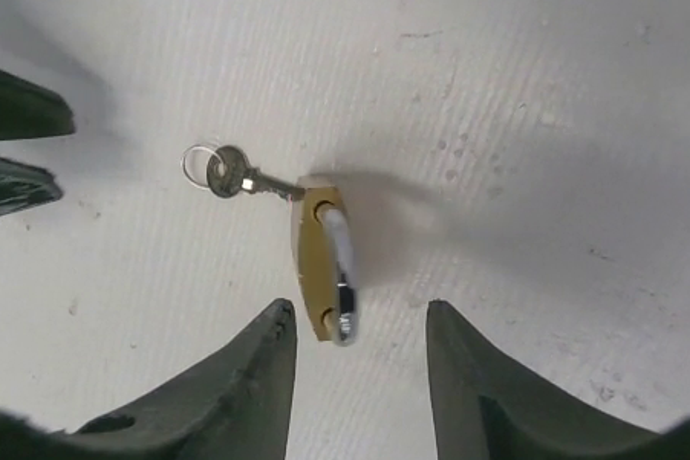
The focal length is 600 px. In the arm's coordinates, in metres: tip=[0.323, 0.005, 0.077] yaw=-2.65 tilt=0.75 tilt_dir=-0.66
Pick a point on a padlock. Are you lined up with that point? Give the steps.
Padlock: pixel (320, 217)
Going straight down, the gripper lands at: (427, 257)
Error right in the picture ≈ -0.023 m
Error up in the picture ≈ 0.018 m
Picture right, in the arm's axes = (cos(yaw), sin(yaw)) = (cos(-2.65), sin(-2.65)) = (-0.882, -0.472)
Picture up, in the arm's axes = (-sin(yaw), cos(yaw)) = (0.472, -0.882)
Move = error right × picture right + error up × picture up = -0.023 × (-0.882, -0.472) + 0.018 × (0.472, -0.882) = (0.029, -0.005) m
New position = tip + move = (0.323, 0.005) + (0.029, -0.005) = (0.352, 0.000) m
Length of the move = √(0.029² + (-0.005)²) = 0.029 m
Lined up (within 0.02 m)? 0.029 ≥ 0.02, so no
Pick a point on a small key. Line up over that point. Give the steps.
Small key: pixel (231, 174)
Going straight down, the gripper lands at: (427, 257)
Error right in the picture ≈ -0.077 m
Error up in the picture ≈ 0.025 m
Picture right, in the arm's axes = (cos(yaw), sin(yaw)) = (cos(-2.65), sin(-2.65)) = (-0.882, -0.472)
Picture up, in the arm's axes = (-sin(yaw), cos(yaw)) = (0.472, -0.882)
Move = error right × picture right + error up × picture up = -0.077 × (-0.882, -0.472) + 0.025 × (0.472, -0.882) = (0.080, 0.014) m
New position = tip + move = (0.323, 0.005) + (0.080, 0.014) = (0.403, 0.019) m
Length of the move = √(0.080² + 0.014²) = 0.081 m
Lined up before moving (within 0.02 m)? 0.081 ≥ 0.02, so no
